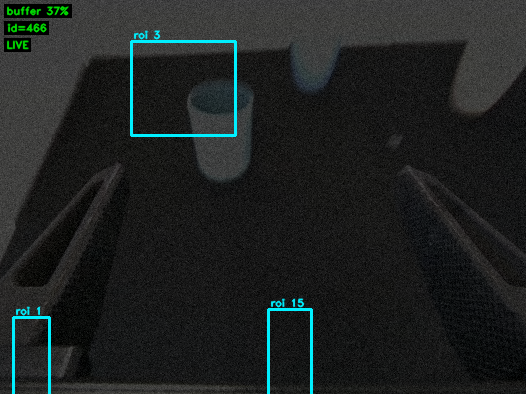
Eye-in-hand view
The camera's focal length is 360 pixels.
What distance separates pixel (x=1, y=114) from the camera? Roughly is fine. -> 40 cm.
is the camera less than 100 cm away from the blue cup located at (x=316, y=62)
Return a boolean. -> True
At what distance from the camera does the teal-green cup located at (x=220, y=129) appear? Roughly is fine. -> 37 cm.
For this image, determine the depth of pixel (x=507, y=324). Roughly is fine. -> 7 cm.
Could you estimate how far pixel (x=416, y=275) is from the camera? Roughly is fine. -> 36 cm.
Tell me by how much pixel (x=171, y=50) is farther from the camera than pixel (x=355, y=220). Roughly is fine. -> 26 cm.
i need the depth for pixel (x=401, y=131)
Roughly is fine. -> 51 cm.
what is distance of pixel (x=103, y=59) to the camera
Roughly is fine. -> 65 cm.
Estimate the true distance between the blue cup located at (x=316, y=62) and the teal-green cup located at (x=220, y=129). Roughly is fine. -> 24 cm.
